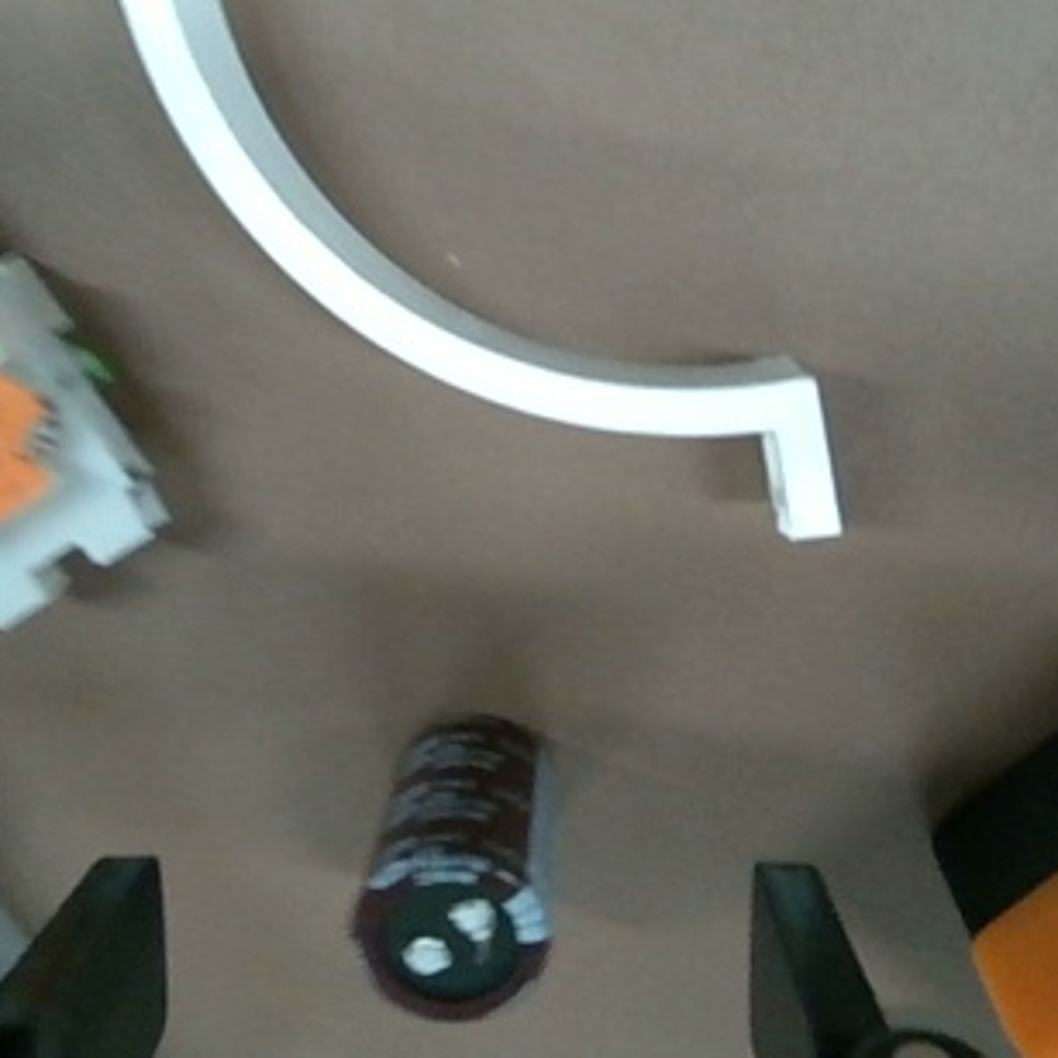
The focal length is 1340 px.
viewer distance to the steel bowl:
No steel bowl in view.
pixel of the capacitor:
[463, 866]
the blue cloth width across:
No blue cloth in this image.
